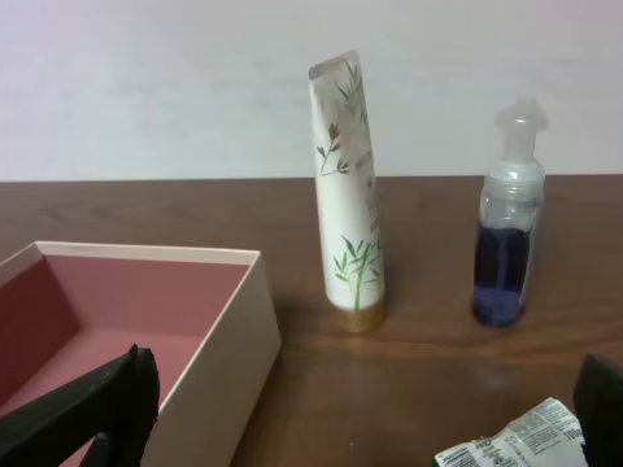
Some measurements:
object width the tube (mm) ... 41
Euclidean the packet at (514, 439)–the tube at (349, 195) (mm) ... 172
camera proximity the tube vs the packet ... packet
